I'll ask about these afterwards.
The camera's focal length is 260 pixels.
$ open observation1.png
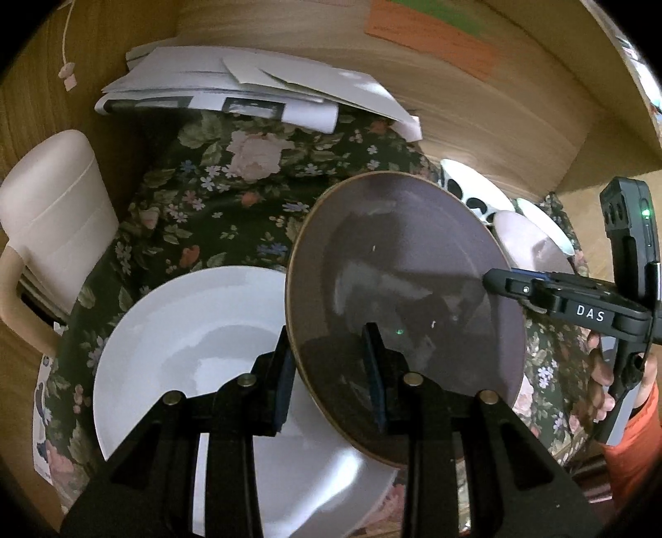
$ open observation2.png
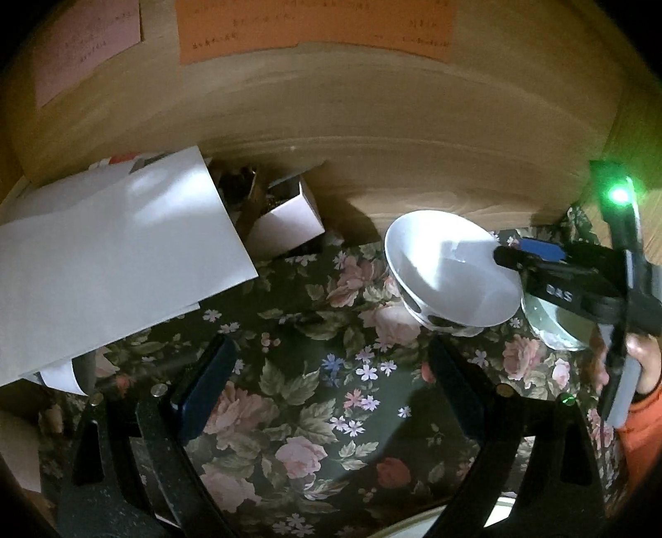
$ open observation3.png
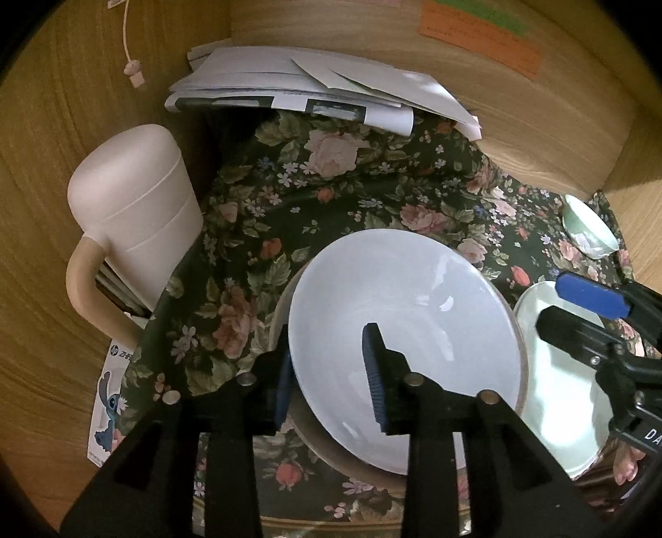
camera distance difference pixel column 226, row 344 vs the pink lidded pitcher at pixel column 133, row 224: 8 cm.
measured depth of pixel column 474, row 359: 14 cm.
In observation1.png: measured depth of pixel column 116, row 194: 17 cm.
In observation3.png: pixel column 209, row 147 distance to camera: 23 cm.
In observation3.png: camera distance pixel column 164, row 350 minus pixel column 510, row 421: 7 cm.
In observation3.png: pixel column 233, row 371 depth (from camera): 17 cm.
